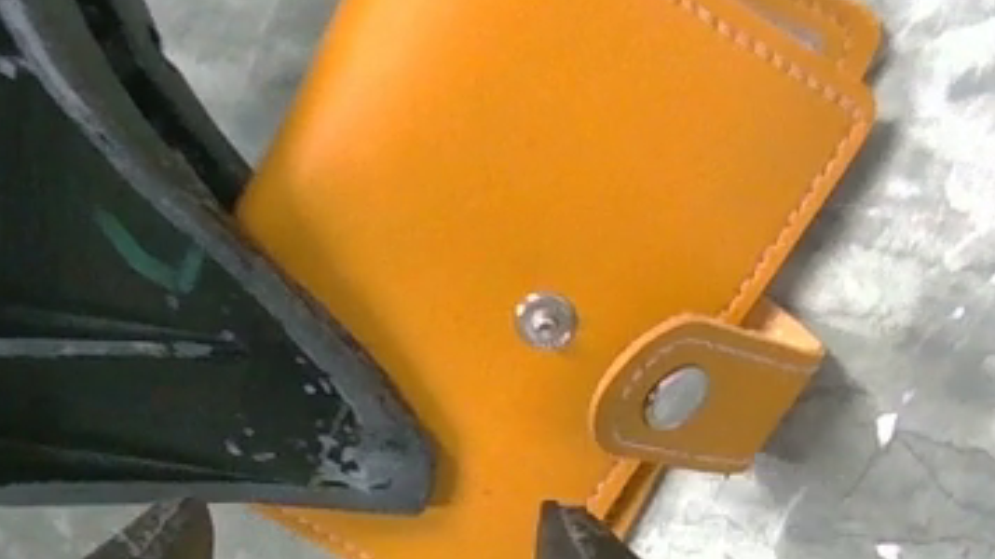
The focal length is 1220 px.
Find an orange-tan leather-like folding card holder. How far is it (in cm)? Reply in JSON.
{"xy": [582, 113], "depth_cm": 16.9}
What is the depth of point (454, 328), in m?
0.182
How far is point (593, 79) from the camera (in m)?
0.167
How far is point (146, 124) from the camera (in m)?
0.172
